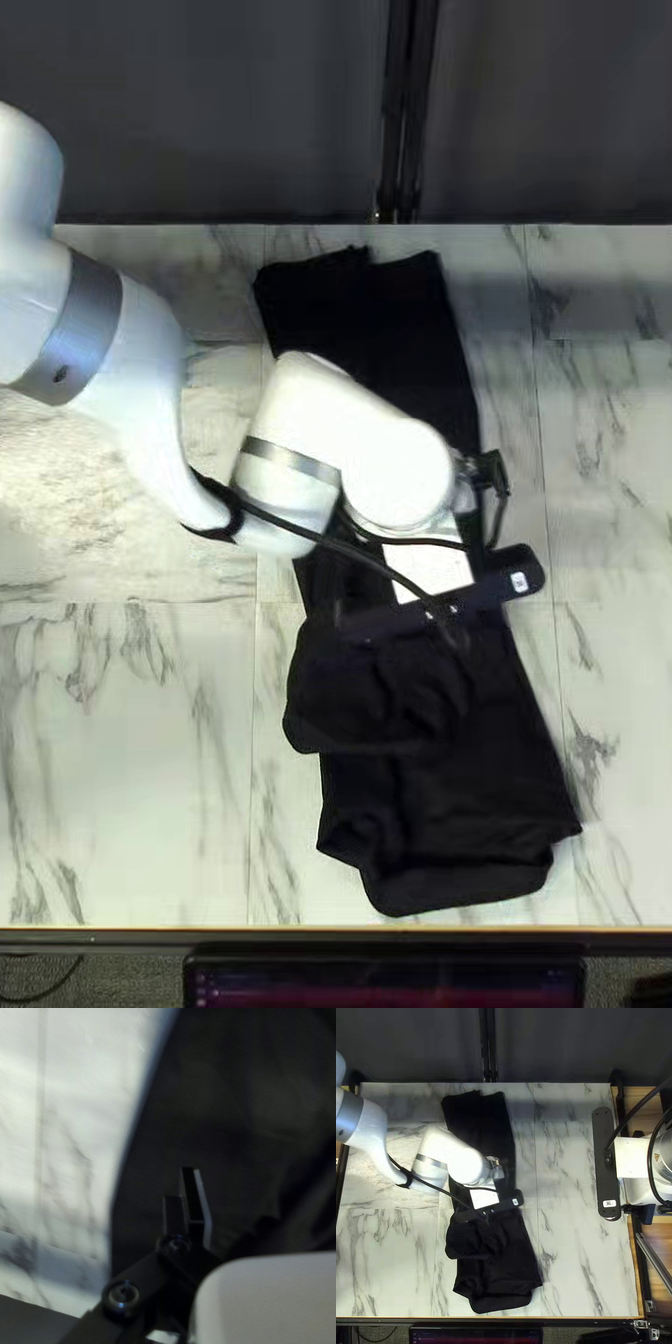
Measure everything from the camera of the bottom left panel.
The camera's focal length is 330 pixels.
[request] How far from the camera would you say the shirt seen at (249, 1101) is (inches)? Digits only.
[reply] 7.9
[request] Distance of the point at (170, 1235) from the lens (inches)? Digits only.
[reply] 4.4
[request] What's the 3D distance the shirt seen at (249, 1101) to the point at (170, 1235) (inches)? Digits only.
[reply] 4.6
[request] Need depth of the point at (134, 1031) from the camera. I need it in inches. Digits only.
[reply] 7.7
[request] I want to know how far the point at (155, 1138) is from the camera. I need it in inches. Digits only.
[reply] 9.1
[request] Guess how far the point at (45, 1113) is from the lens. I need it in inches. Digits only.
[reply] 9.5
